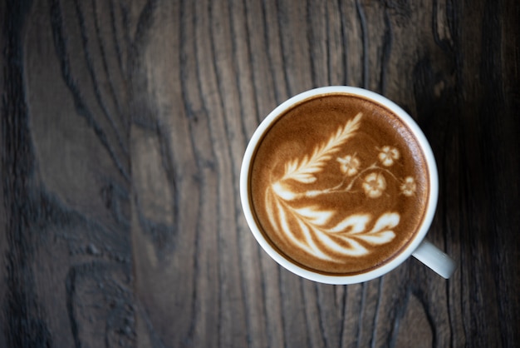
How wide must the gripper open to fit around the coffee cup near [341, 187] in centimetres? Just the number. 10.1
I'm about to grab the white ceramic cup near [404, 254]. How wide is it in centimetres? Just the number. 9.7
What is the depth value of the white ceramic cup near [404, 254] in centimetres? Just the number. 35.9
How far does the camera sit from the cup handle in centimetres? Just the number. 36.1
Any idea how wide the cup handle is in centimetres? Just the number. 1.0
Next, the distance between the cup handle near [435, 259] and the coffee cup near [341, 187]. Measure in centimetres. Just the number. 5.9
